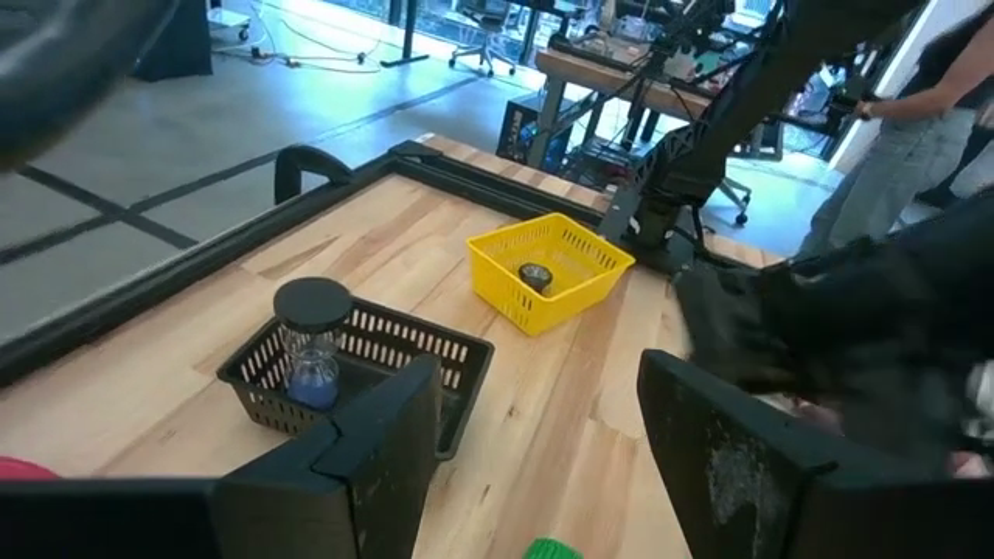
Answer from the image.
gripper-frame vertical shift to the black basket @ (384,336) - down by 117 mm
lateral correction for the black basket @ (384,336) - left
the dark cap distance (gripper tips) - 231 mm
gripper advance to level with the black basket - 260 mm
